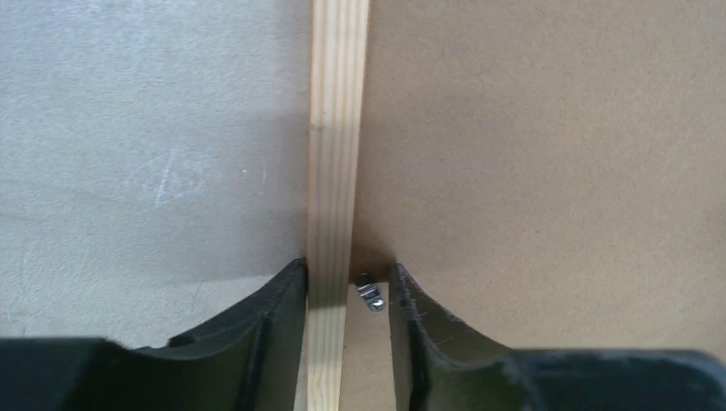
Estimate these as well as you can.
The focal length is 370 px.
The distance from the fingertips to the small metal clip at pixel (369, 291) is 0.014 m.
